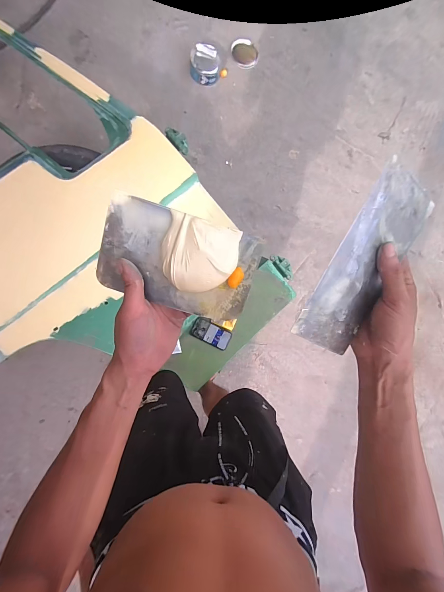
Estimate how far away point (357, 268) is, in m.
0.30
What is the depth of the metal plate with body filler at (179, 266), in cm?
30.2
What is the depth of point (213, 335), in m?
1.02
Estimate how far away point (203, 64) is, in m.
1.31
